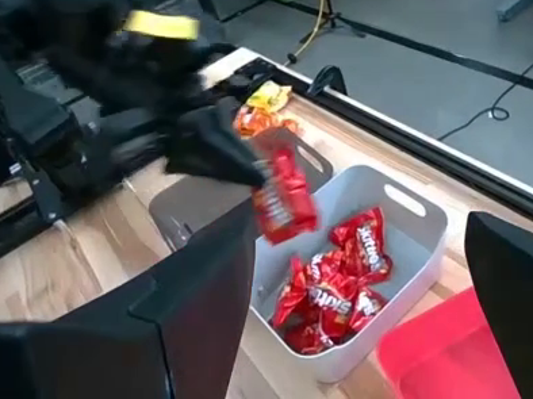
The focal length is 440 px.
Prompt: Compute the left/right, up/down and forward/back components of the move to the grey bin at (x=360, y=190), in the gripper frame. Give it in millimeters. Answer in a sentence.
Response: It's 30 millimetres to the right, 161 millimetres down and 370 millimetres forward.

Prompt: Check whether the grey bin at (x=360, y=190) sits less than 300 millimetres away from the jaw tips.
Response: no

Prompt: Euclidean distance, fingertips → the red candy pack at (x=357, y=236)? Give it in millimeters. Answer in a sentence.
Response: The red candy pack at (x=357, y=236) lies roughly 395 millimetres from the fingertips.

